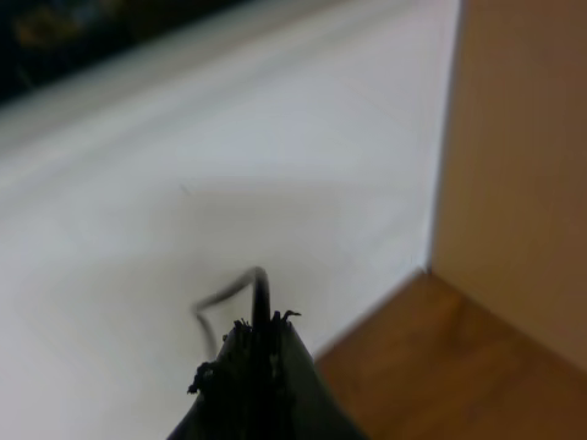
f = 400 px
### What's farther from the viewpoint: pixel column 520, row 28 or pixel column 406, row 174?
Pixel column 406, row 174

### Note to self: check how much farther pixel column 443, row 421 is from the camera than pixel column 220, row 269. Report lengths in cm. A rough figure will do. Write numbers in words.
Eleven centimetres

### Report the depth value at pixel column 204, row 126. Report lengths in cm. A rough figure will do. Write numbers in words.
Twenty-four centimetres

